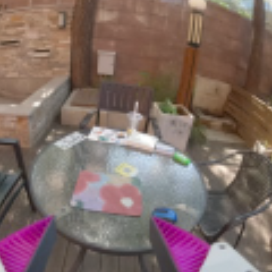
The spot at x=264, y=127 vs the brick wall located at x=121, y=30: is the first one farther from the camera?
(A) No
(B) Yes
(A)
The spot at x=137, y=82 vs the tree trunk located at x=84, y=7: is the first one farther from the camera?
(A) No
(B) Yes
(B)
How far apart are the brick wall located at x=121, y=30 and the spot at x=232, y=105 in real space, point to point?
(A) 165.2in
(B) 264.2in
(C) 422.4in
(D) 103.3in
(D)
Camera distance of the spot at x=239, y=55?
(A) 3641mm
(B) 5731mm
(A)
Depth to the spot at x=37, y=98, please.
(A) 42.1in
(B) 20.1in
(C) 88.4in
(C)
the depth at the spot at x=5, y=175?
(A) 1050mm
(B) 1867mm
(A)
